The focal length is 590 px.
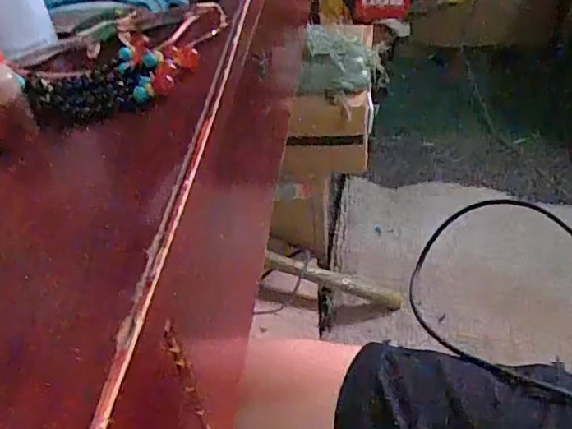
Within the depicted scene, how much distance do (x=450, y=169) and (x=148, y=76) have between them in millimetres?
1231

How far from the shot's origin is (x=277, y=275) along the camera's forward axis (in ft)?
3.248

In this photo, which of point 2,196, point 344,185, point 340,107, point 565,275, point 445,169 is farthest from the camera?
point 445,169

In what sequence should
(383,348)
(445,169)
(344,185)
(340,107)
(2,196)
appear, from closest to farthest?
(2,196), (383,348), (340,107), (344,185), (445,169)

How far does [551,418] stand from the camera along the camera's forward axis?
38.9 cm

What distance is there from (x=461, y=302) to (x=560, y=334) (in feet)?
0.579

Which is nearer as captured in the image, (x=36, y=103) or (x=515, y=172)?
(x=36, y=103)

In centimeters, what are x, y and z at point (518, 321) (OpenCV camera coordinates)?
(42.7, 19.7, 108.1)

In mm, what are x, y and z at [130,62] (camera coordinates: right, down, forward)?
(-85, -83, 318)

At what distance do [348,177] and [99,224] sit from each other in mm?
1005

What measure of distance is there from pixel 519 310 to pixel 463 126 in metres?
0.460

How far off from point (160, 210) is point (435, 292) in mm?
918

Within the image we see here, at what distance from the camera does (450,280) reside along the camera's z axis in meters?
1.145

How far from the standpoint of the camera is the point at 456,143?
1.383 meters

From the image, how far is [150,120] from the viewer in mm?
301

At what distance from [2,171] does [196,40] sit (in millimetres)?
127

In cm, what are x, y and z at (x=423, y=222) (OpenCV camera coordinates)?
(29.6, 1.7, 126.2)

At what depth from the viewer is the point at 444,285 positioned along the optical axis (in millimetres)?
1141

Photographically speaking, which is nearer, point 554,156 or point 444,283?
point 444,283

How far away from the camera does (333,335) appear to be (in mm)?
1060

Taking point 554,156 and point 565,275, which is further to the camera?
point 554,156

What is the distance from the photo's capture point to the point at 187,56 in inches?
12.60

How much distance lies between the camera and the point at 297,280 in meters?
1.010
